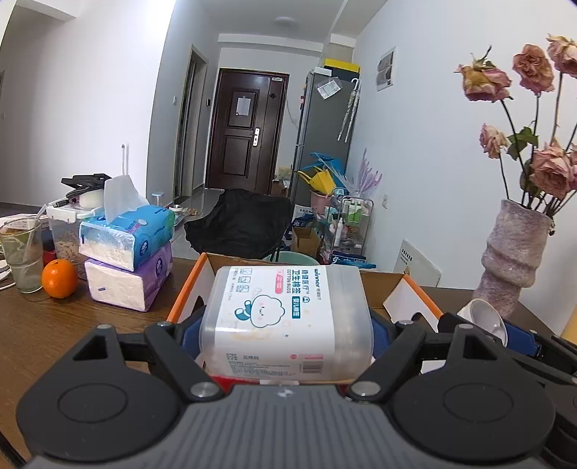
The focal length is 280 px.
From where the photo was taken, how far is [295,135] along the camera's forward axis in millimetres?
4328

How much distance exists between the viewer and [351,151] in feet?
9.01

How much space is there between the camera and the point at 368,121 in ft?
7.47

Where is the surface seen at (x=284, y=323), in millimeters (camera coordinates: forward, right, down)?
(109, -1, 36)

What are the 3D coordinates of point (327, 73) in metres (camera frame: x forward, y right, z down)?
(2.540, 0.411, -1.702)

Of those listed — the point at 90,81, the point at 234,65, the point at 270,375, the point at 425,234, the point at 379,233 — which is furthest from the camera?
the point at 234,65

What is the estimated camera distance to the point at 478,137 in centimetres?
85.5

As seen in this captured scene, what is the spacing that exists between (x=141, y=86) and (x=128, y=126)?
0.41 metres

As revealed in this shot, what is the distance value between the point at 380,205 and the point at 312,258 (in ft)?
2.25

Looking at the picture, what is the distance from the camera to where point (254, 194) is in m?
1.69

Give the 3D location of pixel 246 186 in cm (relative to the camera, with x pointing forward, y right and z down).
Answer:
(457.4, -71.0, -80.3)

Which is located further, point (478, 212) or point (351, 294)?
point (478, 212)

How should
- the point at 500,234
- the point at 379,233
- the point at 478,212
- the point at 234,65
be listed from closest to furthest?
the point at 500,234 < the point at 478,212 < the point at 379,233 < the point at 234,65

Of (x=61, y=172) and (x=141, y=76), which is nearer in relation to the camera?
(x=141, y=76)

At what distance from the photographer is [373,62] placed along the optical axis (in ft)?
7.15

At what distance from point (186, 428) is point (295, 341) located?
6.7 cm

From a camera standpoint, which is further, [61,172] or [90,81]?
[61,172]

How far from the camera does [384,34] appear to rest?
1852 millimetres

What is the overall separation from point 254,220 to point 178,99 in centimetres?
212.6

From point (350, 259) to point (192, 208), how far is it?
7.133ft

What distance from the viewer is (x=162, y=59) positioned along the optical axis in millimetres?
2019

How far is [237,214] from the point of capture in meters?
1.66

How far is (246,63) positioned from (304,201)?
2.75 meters
